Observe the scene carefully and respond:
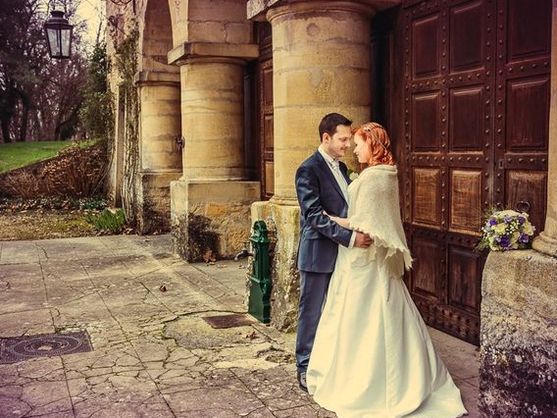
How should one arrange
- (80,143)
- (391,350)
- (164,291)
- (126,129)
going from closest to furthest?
(391,350) < (164,291) < (126,129) < (80,143)

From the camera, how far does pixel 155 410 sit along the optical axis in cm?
427

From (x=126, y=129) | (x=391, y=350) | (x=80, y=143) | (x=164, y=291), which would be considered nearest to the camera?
(x=391, y=350)

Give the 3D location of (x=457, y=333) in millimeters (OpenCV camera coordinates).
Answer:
(1458, 1011, 5653)

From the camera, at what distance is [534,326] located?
3.26 metres

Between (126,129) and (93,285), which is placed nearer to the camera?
(93,285)

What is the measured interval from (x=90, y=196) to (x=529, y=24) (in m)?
14.5

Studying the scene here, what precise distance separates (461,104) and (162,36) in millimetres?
7715

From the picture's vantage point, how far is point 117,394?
455 cm

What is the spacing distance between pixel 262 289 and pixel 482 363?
306 cm

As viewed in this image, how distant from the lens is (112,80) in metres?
16.1

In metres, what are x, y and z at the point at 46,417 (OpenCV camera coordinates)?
(-1.40, 1.26, 4.19)

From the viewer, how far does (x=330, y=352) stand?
433 cm

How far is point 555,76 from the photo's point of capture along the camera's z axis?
10.8 feet

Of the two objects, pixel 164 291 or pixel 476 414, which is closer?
pixel 476 414

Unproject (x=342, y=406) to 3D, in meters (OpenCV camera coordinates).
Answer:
(0.38, 1.18, 4.13)

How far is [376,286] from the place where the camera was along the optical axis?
419cm

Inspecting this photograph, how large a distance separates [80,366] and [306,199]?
2.17 meters

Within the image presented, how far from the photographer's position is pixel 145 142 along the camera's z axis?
12.3 meters

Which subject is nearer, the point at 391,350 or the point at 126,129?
the point at 391,350

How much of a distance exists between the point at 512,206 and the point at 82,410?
10.6ft

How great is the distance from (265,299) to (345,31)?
248cm

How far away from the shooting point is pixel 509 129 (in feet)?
16.3
